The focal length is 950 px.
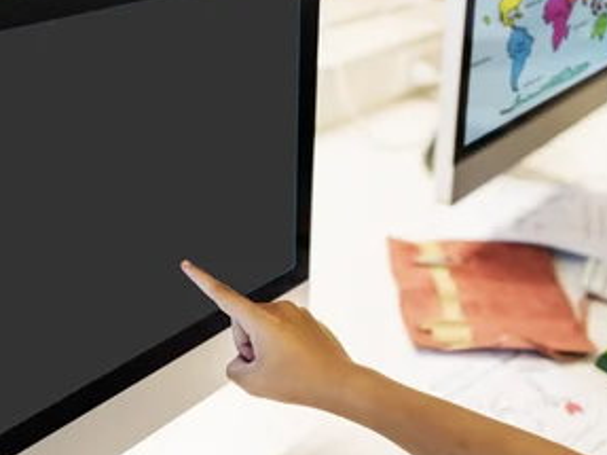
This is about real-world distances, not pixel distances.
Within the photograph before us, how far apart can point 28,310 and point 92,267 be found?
0.05 metres

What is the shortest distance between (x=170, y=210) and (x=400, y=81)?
1105mm

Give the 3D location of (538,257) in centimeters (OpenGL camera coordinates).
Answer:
(32, -4, -126)

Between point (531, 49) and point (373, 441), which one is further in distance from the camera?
point (531, 49)

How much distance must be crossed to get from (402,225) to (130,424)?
659mm

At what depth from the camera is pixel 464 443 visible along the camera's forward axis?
736 mm

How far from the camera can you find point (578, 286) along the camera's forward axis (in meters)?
1.22

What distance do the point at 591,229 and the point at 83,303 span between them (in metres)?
0.85

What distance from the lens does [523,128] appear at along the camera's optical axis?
4.15 ft

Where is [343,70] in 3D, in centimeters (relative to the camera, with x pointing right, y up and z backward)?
(7, 27, -162)

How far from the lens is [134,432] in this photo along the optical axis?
0.77 m

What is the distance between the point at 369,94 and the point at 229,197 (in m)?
0.98

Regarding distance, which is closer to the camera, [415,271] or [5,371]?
[5,371]

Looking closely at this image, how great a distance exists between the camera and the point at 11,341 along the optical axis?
0.66 metres

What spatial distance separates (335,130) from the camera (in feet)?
5.41

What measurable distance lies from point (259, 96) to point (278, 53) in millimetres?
36

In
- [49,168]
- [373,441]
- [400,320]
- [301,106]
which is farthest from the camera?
[400,320]

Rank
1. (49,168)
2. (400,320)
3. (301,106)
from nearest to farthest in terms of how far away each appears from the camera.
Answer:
(49,168) < (301,106) < (400,320)

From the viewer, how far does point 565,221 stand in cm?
134

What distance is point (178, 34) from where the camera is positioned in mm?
673

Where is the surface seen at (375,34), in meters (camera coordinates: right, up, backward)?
(0.13, 0.35, -1.75)

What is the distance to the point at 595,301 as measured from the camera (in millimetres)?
1196

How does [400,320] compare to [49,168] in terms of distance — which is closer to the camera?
[49,168]
